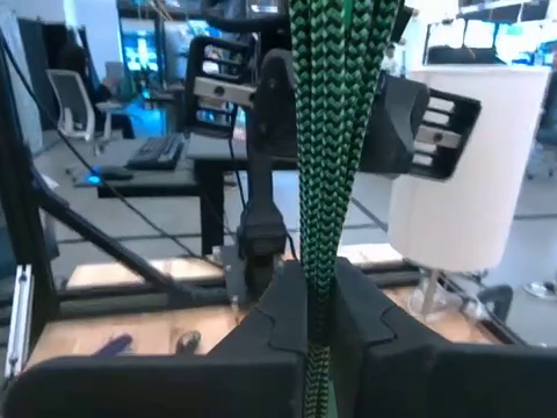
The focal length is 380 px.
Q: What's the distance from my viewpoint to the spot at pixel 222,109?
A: 23.5 centimetres.
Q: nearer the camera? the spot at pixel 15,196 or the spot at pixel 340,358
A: The spot at pixel 340,358.
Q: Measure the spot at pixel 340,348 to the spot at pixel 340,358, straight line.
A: 0.2 centimetres.
